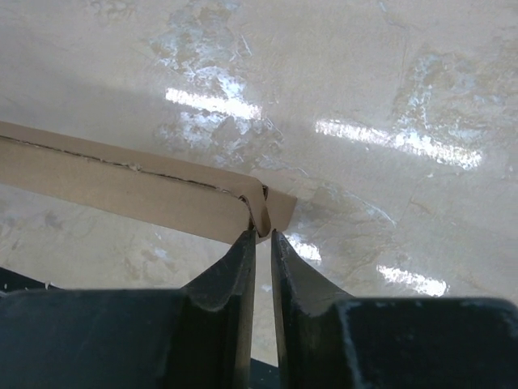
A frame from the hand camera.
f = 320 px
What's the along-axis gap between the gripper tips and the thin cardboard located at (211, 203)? roughly 1.9 centimetres
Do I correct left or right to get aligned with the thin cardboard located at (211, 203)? left
